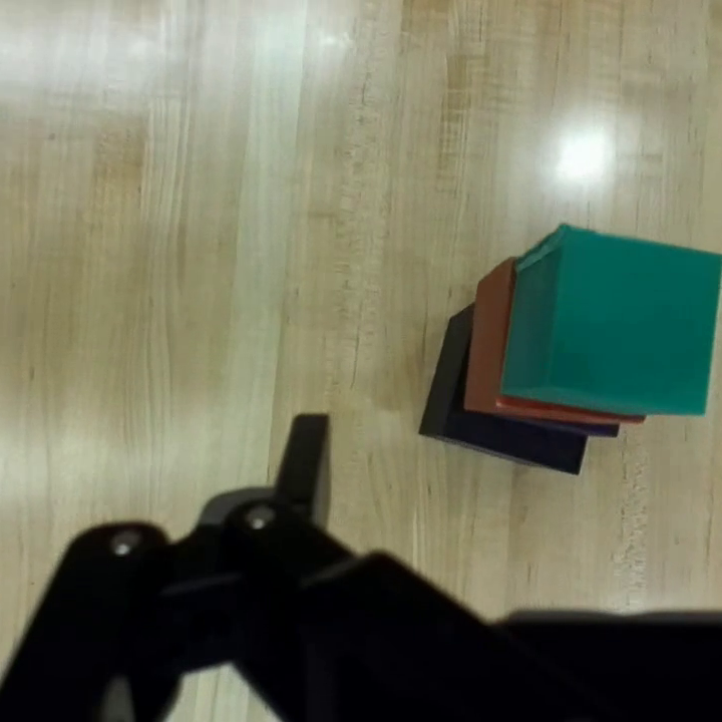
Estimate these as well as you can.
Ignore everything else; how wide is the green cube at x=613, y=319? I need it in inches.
2.3
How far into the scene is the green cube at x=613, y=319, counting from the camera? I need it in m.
0.194
